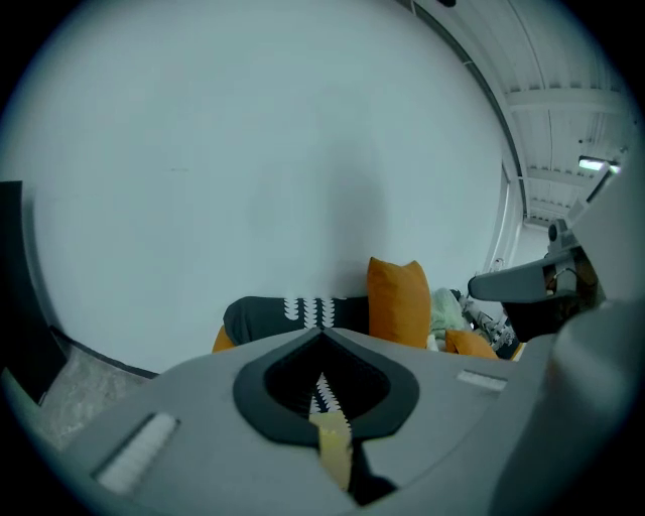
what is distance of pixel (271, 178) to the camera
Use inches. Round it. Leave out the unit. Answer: 15
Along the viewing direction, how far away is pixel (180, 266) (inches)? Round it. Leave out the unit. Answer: 14
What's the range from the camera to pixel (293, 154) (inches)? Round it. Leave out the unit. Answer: 15
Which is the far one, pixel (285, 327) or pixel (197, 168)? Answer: pixel (285, 327)
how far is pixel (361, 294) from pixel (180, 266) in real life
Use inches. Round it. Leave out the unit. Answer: 26
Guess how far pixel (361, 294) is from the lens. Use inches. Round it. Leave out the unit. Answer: 24
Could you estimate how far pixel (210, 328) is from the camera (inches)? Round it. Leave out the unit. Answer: 17
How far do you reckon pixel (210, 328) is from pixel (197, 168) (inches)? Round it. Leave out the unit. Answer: 20
